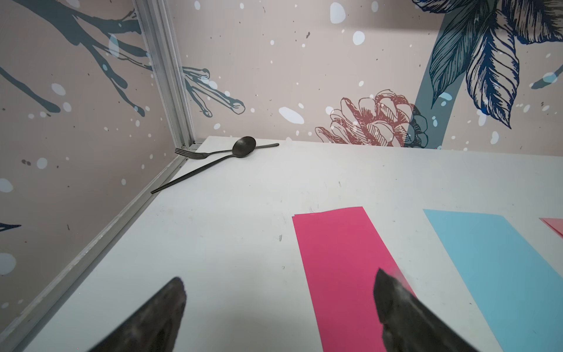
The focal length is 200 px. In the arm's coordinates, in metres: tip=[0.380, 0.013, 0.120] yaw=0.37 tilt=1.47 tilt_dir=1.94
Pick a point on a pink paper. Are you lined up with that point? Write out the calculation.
Pink paper: at (343, 248)
Going straight down, the gripper lands: below the image
Offset right in the image ≈ 0.079 m
Offset up in the image ≈ 0.104 m
Image right, in the arm's axes = (cos(yaw), sin(yaw)) = (cos(0.37), sin(0.37)) = (0.932, 0.362)
Image up, in the arm's axes = (-sin(yaw), cos(yaw)) = (-0.362, 0.932)
Move = offset right · image right + offset up · image up = 0.079 · (0.932, 0.362) + 0.104 · (-0.362, 0.932) = (0.036, 0.126) m
New position = tip + move = (0.380, 0.013) + (0.036, 0.126) = (0.416, 0.139) m
Distance to move = √(0.036² + 0.126²) = 0.131 m
Lined up (within 0.02 m)? 0.131 ≥ 0.02, so no
